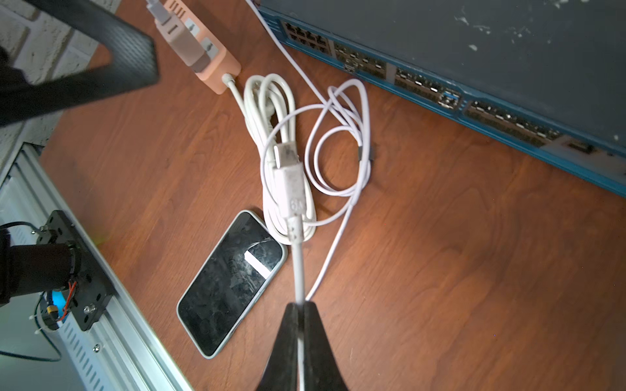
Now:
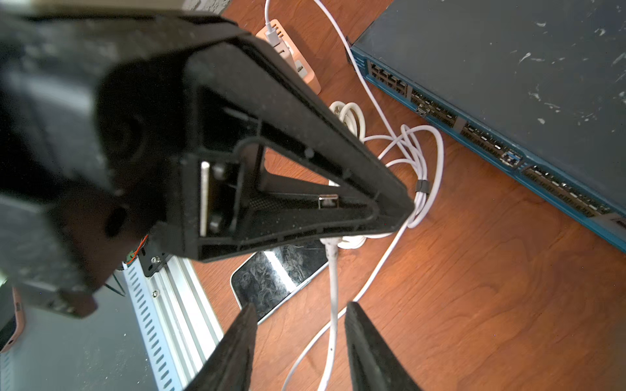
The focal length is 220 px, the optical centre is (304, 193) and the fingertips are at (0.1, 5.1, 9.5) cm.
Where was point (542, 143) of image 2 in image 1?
[479, 73]
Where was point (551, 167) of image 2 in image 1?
[492, 98]
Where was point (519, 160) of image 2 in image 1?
[458, 99]
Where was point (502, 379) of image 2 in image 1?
[480, 347]
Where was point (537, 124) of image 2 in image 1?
[470, 53]
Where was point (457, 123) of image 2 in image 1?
[388, 72]
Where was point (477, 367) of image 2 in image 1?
[453, 341]
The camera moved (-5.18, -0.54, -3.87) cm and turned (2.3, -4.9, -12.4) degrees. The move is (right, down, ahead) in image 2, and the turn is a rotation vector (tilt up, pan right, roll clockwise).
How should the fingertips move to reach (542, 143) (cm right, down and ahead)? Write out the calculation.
Same point in image 1: (479, 73)
Lens distortion: small, but non-square pixels can throw off triangulation
Estimated depth ≈ 19.5 cm
Right of the camera ≈ 21.2 cm
Down from the camera ≈ -4.1 cm
From the fingertips = (right, down, depth) - fingertips = (21.2, -4.1, 19.5) - (0.1, 5.1, 9.5) = (21.1, -9.2, 10.0) cm
Between the fingers? no
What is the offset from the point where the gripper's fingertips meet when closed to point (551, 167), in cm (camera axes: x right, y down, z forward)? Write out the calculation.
Same point in image 1: (492, 98)
Lens distortion: small, but non-square pixels can throw off triangulation
Estimated depth ≈ 19.1 cm
Right of the camera ≈ 21.6 cm
Down from the camera ≈ -2.1 cm
From the fingertips = (right, down, depth) - fingertips = (21.6, -2.1, 19.1) - (0.1, 5.1, 9.5) = (21.5, -7.2, 9.6) cm
Between the fingers? no
